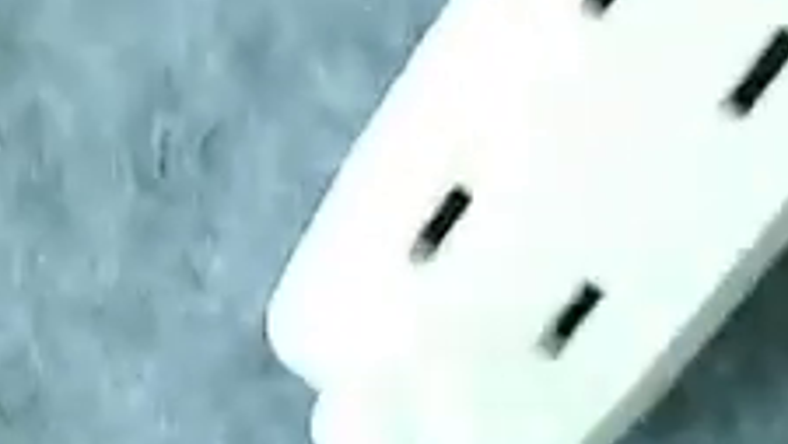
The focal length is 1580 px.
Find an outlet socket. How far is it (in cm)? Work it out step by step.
Position in the image: (597, 152)
Endpoints: (407, 67), (737, 303)
Apparent size = √((737 - 407)² + (303 - 67)²) = 406 px
Actual size ≈ 3.0 cm
Depth = focal length × actual size / apparent size = 1580 × 3.0 / 406 = 11.7 cm
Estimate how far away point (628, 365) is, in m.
0.119
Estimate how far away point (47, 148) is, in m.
0.150
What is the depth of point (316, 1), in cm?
13.6
